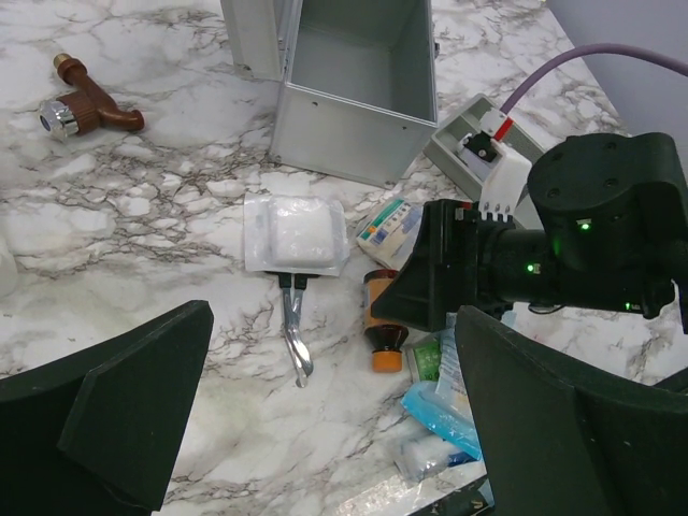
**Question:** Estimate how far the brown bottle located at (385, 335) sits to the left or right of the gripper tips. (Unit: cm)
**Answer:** 4.4 cm to the right

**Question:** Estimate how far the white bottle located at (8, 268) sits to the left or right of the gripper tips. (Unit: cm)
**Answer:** 27.3 cm to the left

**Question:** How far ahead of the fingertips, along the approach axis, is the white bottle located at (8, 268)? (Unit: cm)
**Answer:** 13.6 cm

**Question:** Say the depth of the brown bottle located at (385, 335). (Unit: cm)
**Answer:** 40.9 cm

